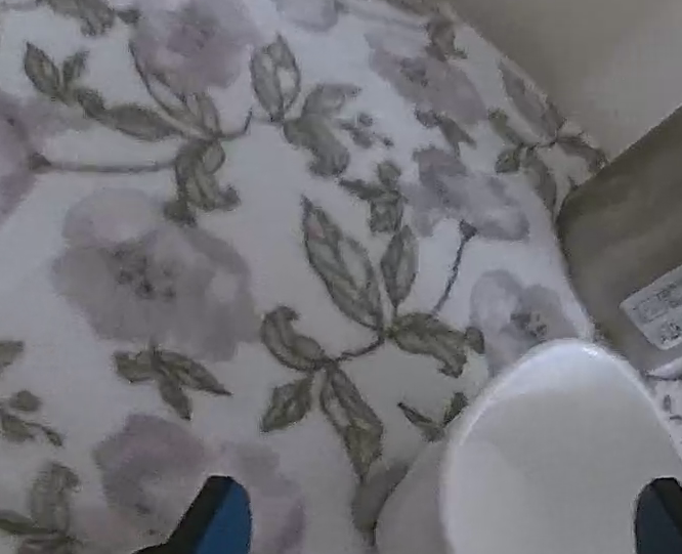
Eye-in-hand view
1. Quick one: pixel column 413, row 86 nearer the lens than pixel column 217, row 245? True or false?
False
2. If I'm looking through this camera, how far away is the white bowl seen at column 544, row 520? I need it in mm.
228
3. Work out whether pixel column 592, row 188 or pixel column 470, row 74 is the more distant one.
pixel column 470, row 74
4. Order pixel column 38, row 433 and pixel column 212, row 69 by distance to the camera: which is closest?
pixel column 38, row 433
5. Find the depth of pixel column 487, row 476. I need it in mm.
227
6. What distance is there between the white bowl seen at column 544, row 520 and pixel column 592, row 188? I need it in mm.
176
